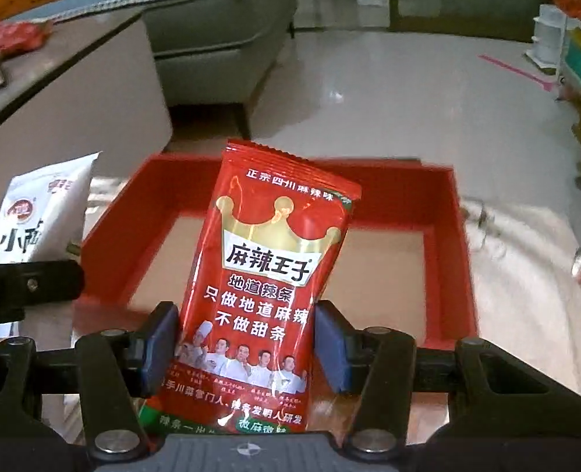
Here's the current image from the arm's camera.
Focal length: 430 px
Estimate how far the spot at <269, 8> lies from the spot at <269, 442> in the physical scene. Round it.
approx. 107 centimetres
Find the real distance, not the image one, between the spot at <396, 112> and the spot at <526, 210>. Round it.
approx. 79 centimetres
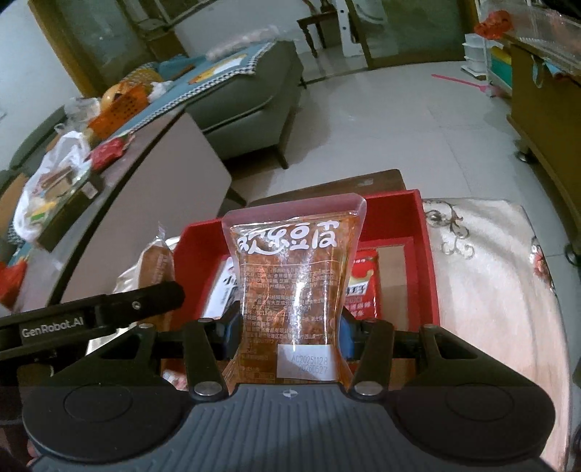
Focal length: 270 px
Estimate how far the spot at <285, 325> lies from the spot at <89, 107> in the physical scene. Round it.
approx. 132 centimetres
Find the real distance, not the image one, between the spot at <98, 133> and the spot at <292, 379>. Round it.
approx. 128 centimetres
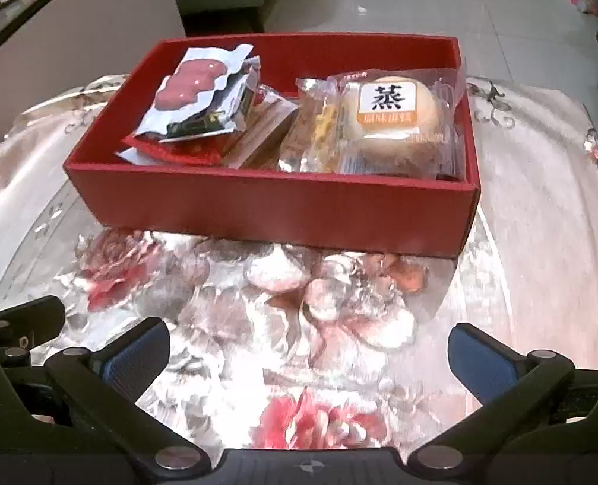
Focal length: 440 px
Estimate how far the spot at <300, 373> lies from the spot at <98, 49> in the physical scene. Round it.
approx. 59 centimetres
Find the real distance, not the image one, between the spot at <328, 299> and the spot at <499, 192>. Round it.
approx. 16 centimetres
